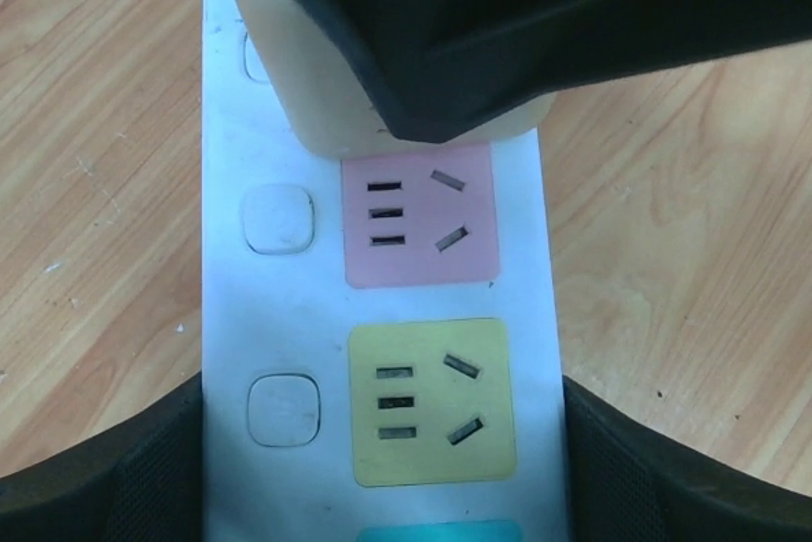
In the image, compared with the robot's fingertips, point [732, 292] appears higher.
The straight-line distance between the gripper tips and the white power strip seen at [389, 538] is 1.6 in.
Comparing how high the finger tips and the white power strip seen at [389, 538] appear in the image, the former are higher.
